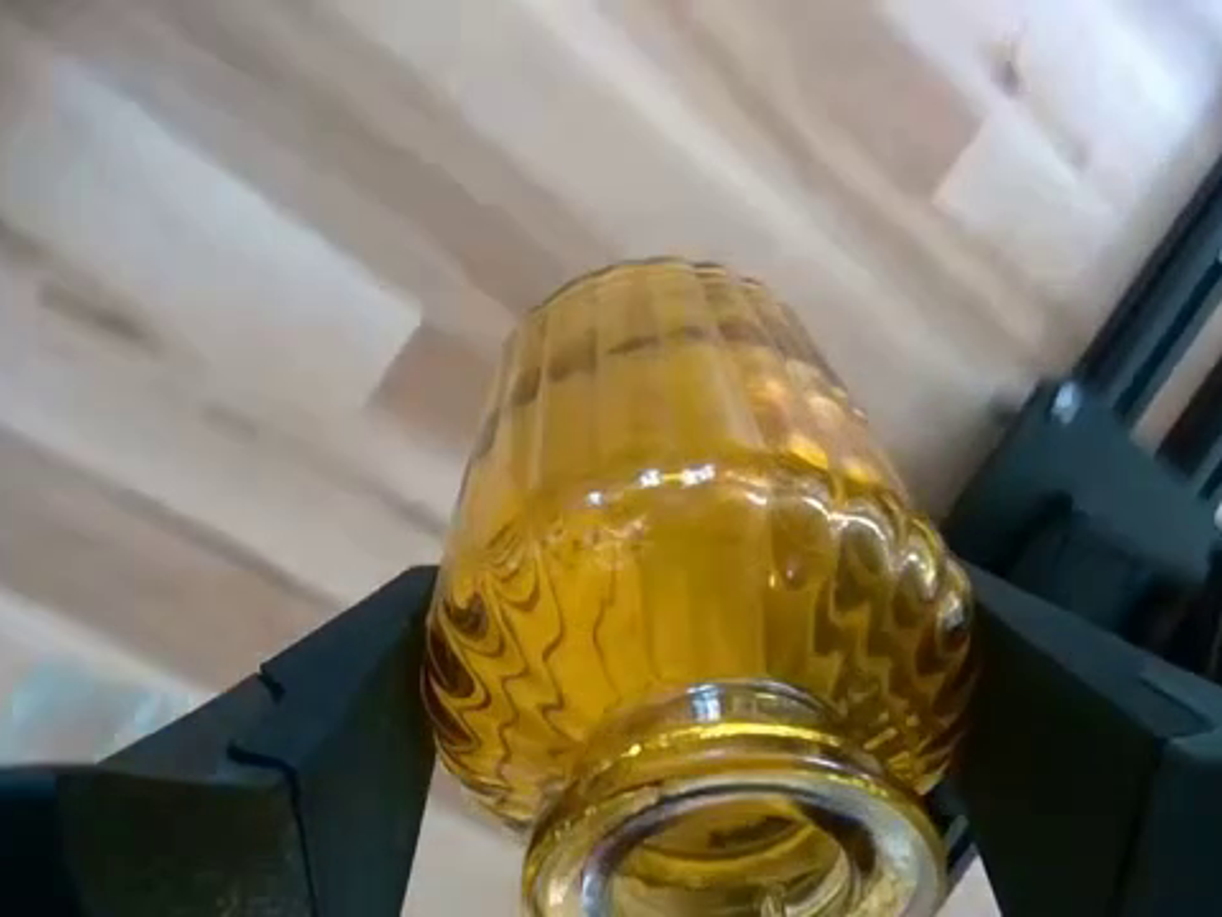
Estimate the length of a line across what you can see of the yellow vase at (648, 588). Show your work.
True size ≈ 5.3 cm
Opposite edges: (436, 588), (971, 588)
Size in the image = 971 − 436 = 535 px
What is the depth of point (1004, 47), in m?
0.277
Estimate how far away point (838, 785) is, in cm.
7.0
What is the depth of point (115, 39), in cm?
21.3
